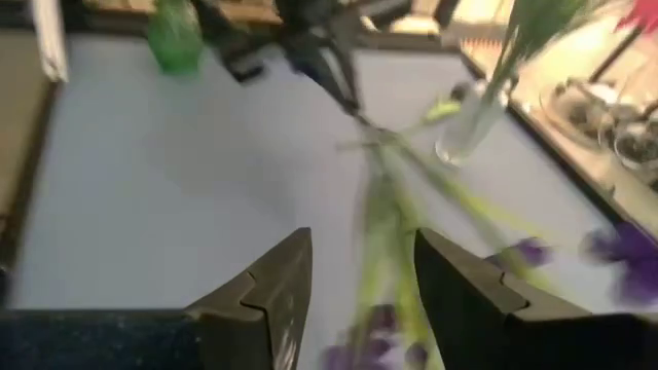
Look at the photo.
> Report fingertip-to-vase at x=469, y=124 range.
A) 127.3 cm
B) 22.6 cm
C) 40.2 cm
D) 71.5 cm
C
